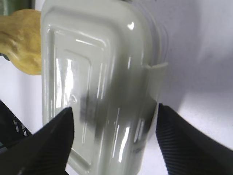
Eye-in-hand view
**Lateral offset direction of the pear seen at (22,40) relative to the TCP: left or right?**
left

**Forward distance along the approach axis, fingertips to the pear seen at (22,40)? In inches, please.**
3.5 in

